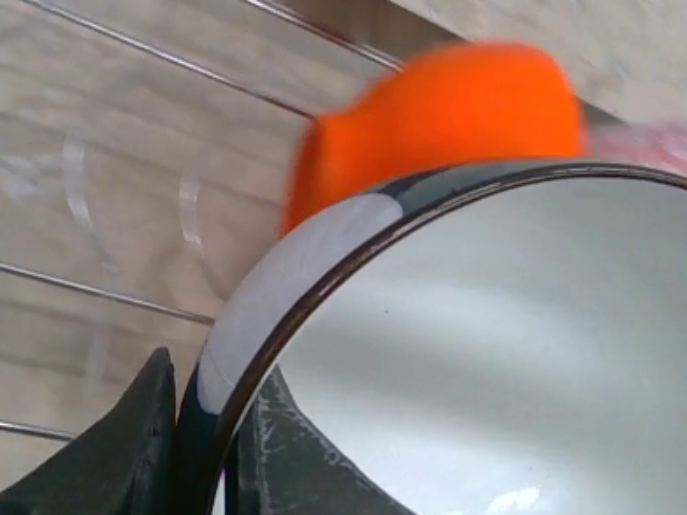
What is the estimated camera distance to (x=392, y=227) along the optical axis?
0.112 meters

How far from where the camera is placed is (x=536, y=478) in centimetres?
17.4

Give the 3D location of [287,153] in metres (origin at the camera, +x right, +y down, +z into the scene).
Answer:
(-0.025, -0.044, 0.318)

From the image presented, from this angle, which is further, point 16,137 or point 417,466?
point 16,137

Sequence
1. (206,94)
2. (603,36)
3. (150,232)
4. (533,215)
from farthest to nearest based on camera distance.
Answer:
(603,36)
(206,94)
(150,232)
(533,215)

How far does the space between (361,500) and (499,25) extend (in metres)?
0.384

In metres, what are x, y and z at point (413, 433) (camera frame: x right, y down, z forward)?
(0.014, 0.038, 0.166)

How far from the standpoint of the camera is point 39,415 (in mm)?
235

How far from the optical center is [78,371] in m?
0.245

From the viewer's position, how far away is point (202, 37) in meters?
0.307

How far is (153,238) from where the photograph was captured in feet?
0.895

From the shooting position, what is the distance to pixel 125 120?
0.912ft

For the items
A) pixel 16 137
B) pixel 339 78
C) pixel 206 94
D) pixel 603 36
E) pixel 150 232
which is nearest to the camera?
pixel 16 137

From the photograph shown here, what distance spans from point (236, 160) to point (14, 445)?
136 mm

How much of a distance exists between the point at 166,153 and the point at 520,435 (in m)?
0.174

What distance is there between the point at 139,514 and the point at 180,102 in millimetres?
232

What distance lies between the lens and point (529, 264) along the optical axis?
0.514 feet

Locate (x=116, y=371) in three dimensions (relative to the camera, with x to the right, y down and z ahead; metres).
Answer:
(-0.078, 0.039, 0.253)

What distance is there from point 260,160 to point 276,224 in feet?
0.089

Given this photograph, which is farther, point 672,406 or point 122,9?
point 122,9

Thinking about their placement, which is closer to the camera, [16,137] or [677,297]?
[677,297]

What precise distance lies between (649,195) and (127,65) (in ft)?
0.689

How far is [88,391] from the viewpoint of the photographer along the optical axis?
0.806 feet
